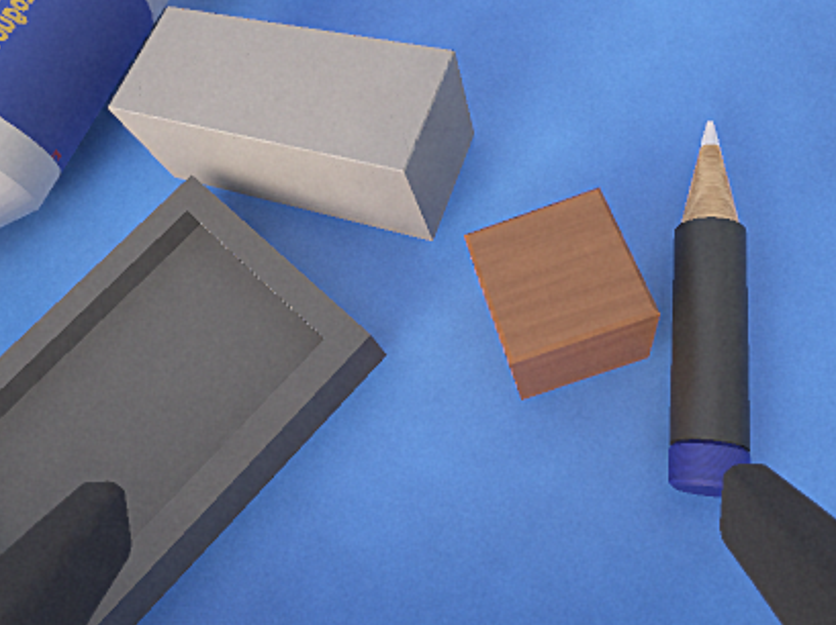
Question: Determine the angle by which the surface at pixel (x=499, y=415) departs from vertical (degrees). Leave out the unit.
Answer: 90

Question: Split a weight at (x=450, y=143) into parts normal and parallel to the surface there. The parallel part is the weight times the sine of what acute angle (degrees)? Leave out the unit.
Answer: 90

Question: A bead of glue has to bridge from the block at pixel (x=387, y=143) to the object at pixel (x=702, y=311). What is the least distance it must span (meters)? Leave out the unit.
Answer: 0.058

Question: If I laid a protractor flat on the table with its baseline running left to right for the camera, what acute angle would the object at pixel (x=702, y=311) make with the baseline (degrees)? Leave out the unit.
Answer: 81

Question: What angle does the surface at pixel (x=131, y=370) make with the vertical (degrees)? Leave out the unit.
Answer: 90

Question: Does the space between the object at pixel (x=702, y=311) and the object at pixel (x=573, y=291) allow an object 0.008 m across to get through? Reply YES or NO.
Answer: NO.

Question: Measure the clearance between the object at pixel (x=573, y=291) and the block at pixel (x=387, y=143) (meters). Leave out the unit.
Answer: 0.019

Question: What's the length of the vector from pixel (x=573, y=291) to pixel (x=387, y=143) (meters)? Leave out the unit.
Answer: 0.054

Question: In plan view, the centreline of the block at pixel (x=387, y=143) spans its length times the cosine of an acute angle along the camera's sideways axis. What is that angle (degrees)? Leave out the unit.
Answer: 21

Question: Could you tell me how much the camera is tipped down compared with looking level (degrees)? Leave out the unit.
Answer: 66

